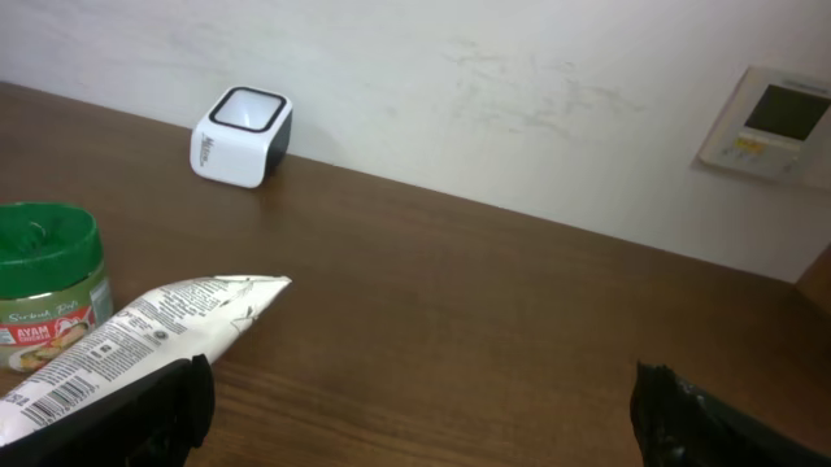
To aim at the barcode seen at [53, 406], must I shift up or down in what my camera sees?
=> From the wrist cam's viewpoint, getting the tool on the barcode seen at [53, 406] means going down.
What's the z-distance of the barcode seen at [53, 406] from the camera?
=> Measured from the camera, the barcode seen at [53, 406] is 19.4 centimetres away.
How far must I push the gripper forward so the fingertips line up with the green round lid seen at [49, 241]?
=> The axial distance from the jaws to the green round lid seen at [49, 241] is 13.8 centimetres.
For the barcode seen at [53, 406], what's the left/right correction for the gripper?
=> The side offset from the fingertips to the barcode seen at [53, 406] works out to 16.6 centimetres left.
